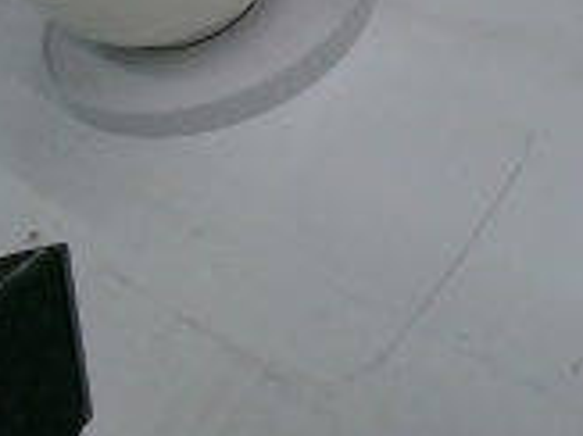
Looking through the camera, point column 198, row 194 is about 0.327m away.
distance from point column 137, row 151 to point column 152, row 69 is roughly 0.041m
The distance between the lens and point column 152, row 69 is 0.367m.
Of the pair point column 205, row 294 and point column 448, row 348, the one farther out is point column 205, row 294.
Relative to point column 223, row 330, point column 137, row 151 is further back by 0.072m.
